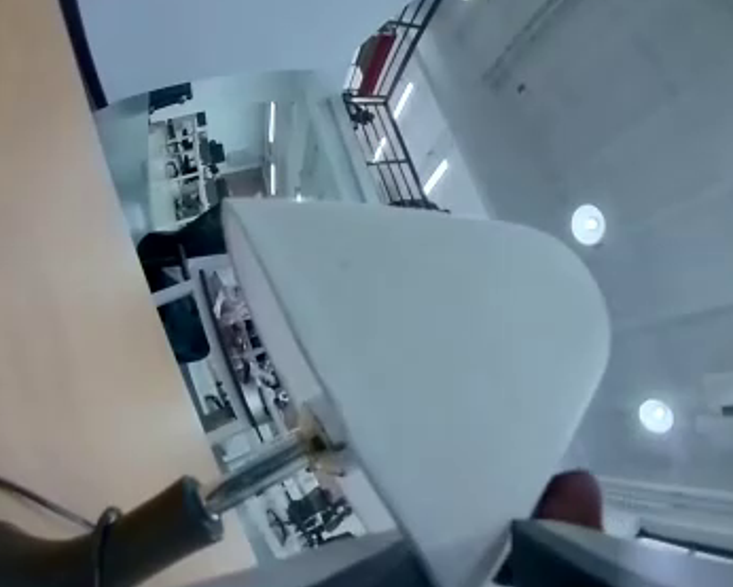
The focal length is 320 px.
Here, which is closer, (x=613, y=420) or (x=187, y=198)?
(x=613, y=420)

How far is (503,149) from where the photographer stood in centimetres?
510.8

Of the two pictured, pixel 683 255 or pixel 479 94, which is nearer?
pixel 683 255

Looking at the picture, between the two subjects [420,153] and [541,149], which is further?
[420,153]

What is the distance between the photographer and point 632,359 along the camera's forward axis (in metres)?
3.591

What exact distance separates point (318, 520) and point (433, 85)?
791.9 cm

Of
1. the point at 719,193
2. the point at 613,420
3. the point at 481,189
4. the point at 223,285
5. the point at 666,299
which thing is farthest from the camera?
the point at 481,189

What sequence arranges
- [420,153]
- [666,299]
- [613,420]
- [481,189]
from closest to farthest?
1. [666,299]
2. [613,420]
3. [481,189]
4. [420,153]

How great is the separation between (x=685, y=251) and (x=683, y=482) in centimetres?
331.1

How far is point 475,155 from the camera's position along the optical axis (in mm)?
5271

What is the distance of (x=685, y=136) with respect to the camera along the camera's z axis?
259.2 centimetres

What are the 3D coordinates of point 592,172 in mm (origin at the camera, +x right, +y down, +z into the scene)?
(3074, -1937, 3868)

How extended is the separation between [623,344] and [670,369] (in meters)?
0.814

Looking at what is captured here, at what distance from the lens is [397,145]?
5.039 meters

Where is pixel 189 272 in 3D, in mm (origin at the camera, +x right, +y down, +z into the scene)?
(-974, -142, 1796)

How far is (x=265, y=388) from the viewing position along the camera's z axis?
2275 mm

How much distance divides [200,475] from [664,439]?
531.9cm

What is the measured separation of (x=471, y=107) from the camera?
17.720 feet

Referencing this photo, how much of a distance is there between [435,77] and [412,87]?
30.50 inches

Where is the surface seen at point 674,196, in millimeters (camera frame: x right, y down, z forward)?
(3662, -1500, 2850)

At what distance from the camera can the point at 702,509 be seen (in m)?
1.710

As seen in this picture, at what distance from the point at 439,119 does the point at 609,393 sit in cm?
581.5

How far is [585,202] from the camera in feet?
13.260
